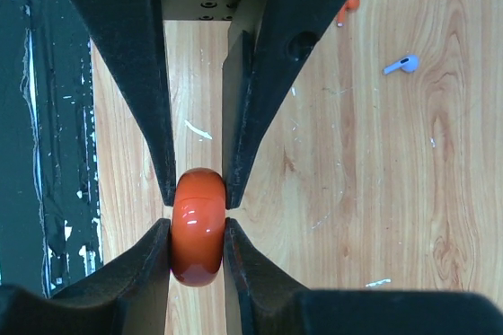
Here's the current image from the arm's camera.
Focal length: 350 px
I'm curious how long the glossy orange-red plastic earbud at [198, 219] is. Give it in inches. Answer in JSON.
=> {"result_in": 1.8}
Find the depth of the glossy orange-red plastic earbud at [198, 219]. Give it in inches. Answer in JSON.
=> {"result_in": 4.9}
check: width of the glossy orange-red plastic earbud at [198, 219] < 0.3 inches? Answer in JSON.
=> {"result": false}
